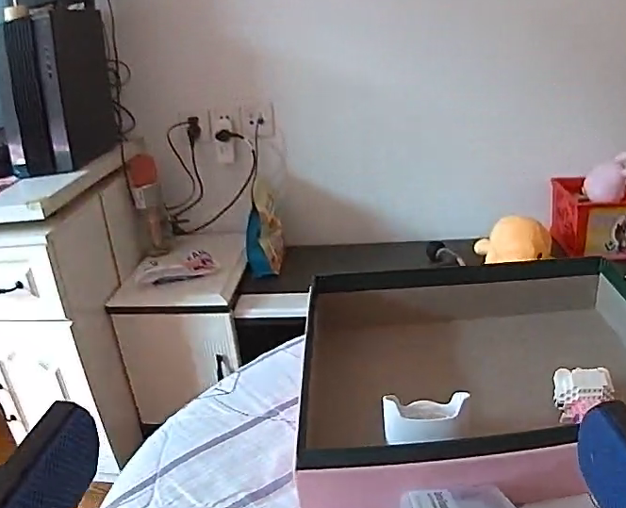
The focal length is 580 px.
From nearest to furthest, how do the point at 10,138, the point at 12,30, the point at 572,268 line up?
the point at 572,268 → the point at 12,30 → the point at 10,138

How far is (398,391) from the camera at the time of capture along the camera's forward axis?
17.30 inches

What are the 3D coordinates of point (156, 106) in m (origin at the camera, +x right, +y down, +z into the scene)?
(-0.418, -0.392, 1.476)

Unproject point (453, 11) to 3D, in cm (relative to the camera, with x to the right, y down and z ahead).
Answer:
(34.7, -60.4, 133.2)

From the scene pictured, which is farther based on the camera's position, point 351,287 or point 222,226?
point 222,226

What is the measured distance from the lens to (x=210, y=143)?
4.885 feet

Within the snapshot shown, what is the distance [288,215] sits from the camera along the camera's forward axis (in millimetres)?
1559

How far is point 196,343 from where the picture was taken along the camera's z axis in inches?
50.43

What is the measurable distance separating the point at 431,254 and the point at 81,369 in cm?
85.4

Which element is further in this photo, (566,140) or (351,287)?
(566,140)

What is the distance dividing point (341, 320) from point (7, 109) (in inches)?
40.11

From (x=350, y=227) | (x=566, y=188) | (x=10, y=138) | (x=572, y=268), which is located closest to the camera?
(x=572, y=268)

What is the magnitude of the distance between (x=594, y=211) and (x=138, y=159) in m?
1.14

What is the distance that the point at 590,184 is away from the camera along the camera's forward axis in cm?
133.2

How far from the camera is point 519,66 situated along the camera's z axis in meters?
1.36

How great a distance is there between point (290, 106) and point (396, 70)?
28.4cm

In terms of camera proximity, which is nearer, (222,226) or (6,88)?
(6,88)

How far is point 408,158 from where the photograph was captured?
4.850 feet

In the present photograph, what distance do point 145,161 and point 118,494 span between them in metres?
1.19

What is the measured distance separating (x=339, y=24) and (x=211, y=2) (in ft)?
1.10

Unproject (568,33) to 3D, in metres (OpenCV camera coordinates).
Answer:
(0.656, -0.568, 1.319)

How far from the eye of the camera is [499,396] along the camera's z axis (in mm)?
418

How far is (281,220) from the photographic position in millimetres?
1565
